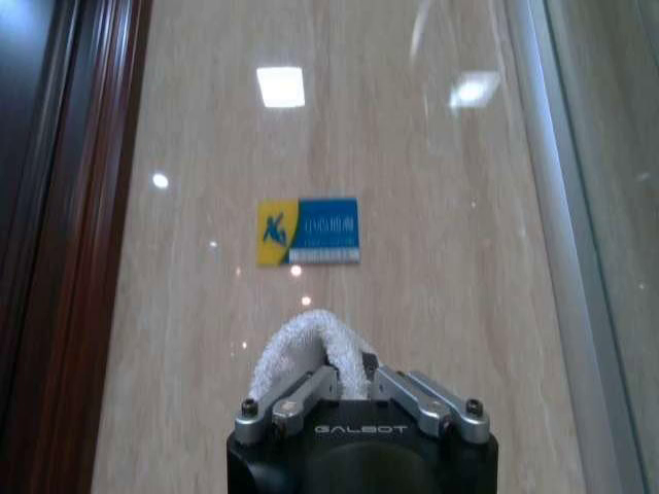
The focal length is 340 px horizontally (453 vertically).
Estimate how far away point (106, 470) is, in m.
0.34
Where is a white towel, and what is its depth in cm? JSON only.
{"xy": [314, 337], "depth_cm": 18.9}
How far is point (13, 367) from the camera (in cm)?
35.1
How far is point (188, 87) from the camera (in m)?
0.46
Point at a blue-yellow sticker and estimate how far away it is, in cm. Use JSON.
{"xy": [301, 231], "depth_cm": 41.1}
